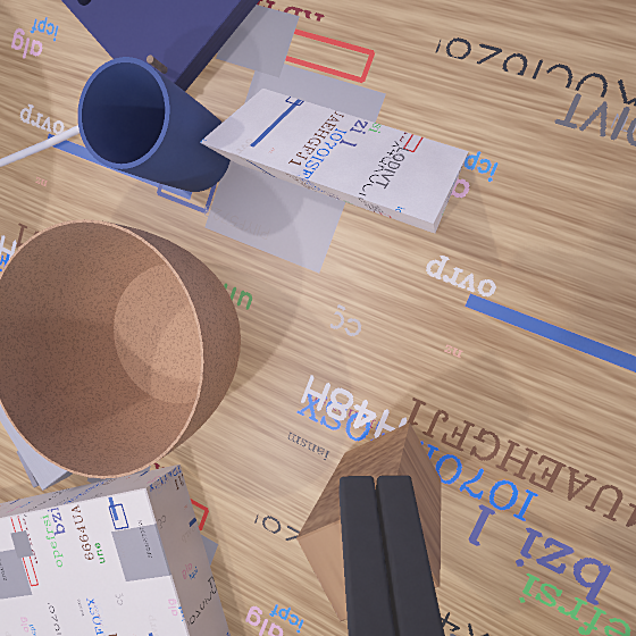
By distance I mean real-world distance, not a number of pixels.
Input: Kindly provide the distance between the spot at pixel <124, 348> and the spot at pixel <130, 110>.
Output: 5.9in
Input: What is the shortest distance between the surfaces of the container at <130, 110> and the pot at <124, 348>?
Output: 1.0in
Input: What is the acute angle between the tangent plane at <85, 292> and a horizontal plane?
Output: 71°
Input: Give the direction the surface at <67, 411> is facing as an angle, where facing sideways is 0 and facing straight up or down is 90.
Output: 8°
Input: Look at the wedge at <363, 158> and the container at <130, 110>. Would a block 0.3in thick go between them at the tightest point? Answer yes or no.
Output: No
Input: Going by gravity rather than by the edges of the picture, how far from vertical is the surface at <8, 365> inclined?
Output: 2°
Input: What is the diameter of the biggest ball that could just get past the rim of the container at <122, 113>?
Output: 1.9in
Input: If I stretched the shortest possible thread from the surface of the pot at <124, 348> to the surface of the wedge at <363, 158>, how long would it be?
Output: 2.1in
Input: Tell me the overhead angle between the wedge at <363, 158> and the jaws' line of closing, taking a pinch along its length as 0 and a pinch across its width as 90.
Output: 22°
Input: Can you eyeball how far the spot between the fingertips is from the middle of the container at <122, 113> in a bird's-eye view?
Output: 7.7in
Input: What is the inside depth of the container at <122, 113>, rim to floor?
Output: 2.6in
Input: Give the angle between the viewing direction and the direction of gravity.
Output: 16°
